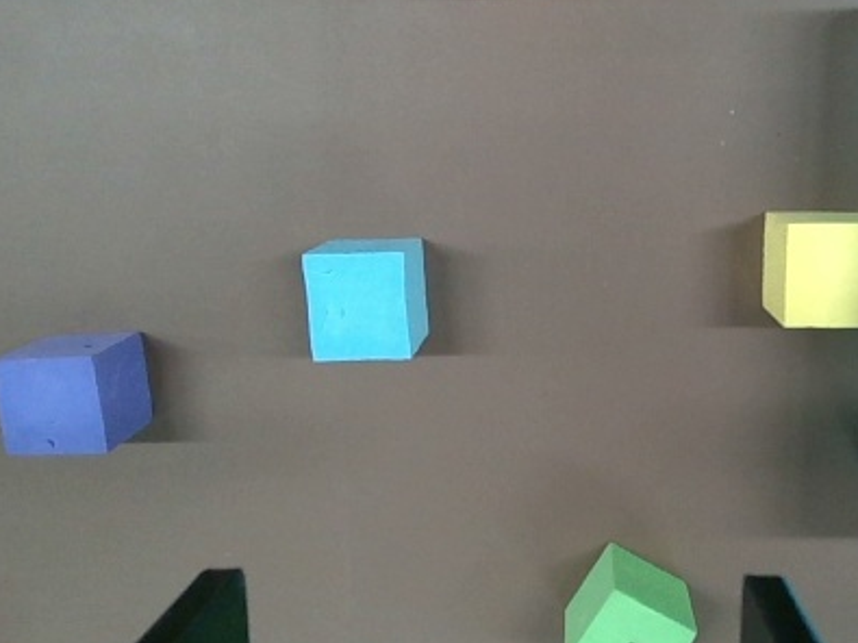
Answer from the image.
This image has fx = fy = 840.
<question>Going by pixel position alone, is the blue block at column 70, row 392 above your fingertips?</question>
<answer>Yes.</answer>
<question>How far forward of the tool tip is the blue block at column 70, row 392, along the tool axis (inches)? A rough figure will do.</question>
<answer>13 inches ahead.</answer>
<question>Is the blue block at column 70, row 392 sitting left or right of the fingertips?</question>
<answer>My answer: left.</answer>
